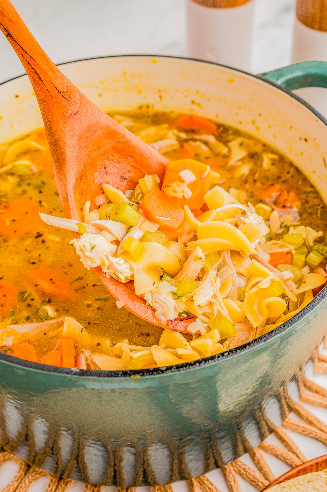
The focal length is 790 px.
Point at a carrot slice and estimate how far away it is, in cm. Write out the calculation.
Location: (193, 186)
Edges: (174, 161), (204, 202)
Span in pixels = √((204 − 174)² + (202 − 161)²) = 51 px
Actual span ≈ 3.6 cm
Depth = focal length × actual span / span in pixels = 790 × 3.6 / 51 = 55.8 cm
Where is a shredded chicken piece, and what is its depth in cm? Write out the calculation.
Location: (93, 249)
Edges: (70, 241), (110, 255)
Span in pixels = √((110 − 70)² + (255 − 241)²) = 42 px
Actual span ≈ 2.6 cm
Depth = focal length × actual span / span in pixels = 790 × 2.6 / 42 = 48.9 cm
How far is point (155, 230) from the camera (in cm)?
52.0
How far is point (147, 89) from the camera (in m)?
0.663
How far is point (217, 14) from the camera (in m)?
0.706
